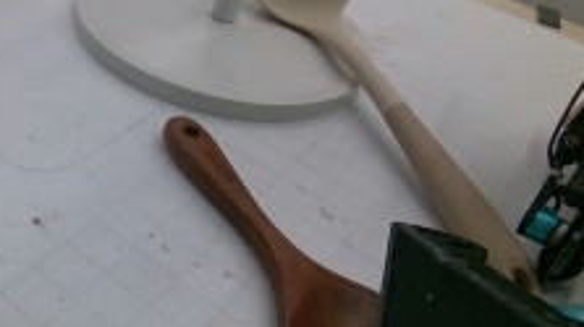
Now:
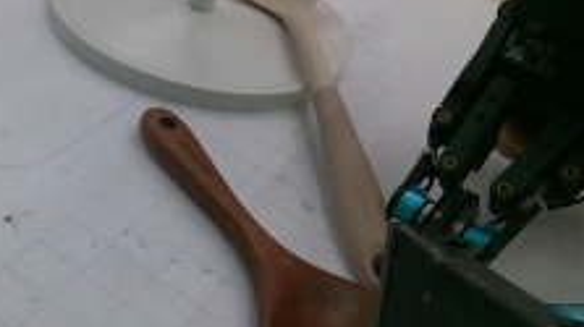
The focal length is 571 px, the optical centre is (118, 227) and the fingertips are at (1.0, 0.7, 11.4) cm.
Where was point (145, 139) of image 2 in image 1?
[168, 147]
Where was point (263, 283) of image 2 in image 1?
[283, 288]
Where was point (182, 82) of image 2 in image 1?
[205, 92]
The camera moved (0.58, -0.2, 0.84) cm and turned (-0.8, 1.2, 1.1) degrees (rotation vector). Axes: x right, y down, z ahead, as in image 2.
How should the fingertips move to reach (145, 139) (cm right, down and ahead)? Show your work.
In image 1: (168, 147)
Lens distortion: small
With the camera's turn undone = (168, 147) rotated by (0.8, -1.2, -1.1) degrees = (154, 138)
Shift in x = 154 - 145 = 9 px, too small to triangulate
Depth by eye ≈ 29.1 cm
Right of the camera = (x - centre x) × depth / focal length = (145 - 118) × 29.1 / 571 = 1.4 cm
Down from the camera = (y - centre y) × depth / focal length = (139 - 227) × 29.1 / 571 = -4.5 cm
From the fingertips = (right, down, depth) - fingertips = (1.4, -4.5, 29.1) - (1.0, 0.7, 11.4) = (0.4, -5.2, 17.7) cm
If I closed now, would that point be between the fingertips? no
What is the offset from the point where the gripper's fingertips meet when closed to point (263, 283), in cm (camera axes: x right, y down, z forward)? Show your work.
In image 1: (283, 288)
Lens distortion: small
With the camera's turn undone = (283, 288) rotated by (0.8, -1.2, -1.1) degrees = (271, 277)
Shift in x = 271 - 263 = 8 px, too small to triangulate
Depth by eye ≈ 22.8 cm
Right of the camera = (x - centre x) × depth / focal length = (263 - 118) × 22.8 / 571 = 5.8 cm
Down from the camera = (y - centre y) × depth / focal length = (283 - 227) × 22.8 / 571 = 2.2 cm
From the fingertips = (right, down, depth) - fingertips = (5.8, 2.2, 22.8) - (1.0, 0.7, 11.4) = (4.8, 1.5, 11.4) cm
If I closed now, would that point be between the fingertips? no
